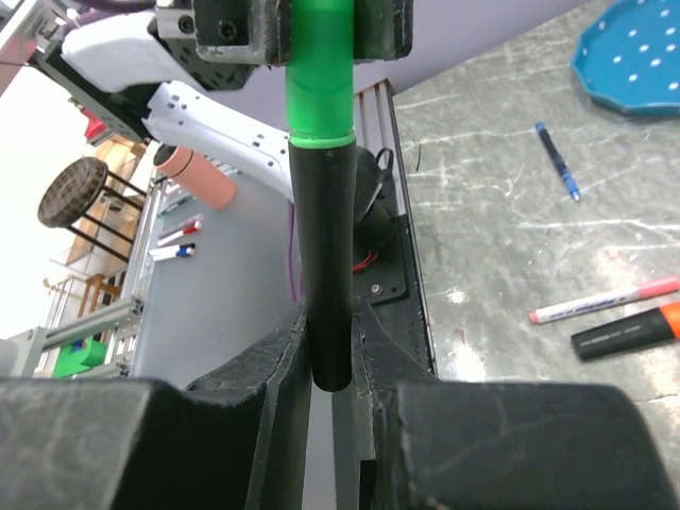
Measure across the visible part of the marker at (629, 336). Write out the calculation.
Physical size ≈ 2.6 cm
Edges: (624, 318), (633, 349)
Size in the image = sqrt((633 - 624)^2 + (349 - 318)^2) = 32 px
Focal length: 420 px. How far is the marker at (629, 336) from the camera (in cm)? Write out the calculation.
Distance from the camera = focal length * physical size / size in the image = 420 * 2.6 / 32 = 34.1 cm
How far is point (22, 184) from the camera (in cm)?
199.7
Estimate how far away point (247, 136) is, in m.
0.44
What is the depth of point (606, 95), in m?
0.45
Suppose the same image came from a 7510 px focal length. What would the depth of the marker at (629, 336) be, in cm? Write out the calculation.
Distance from the camera = focal length * physical size / size in the image = 7510 * 2.6 / 32 = 610.2 cm
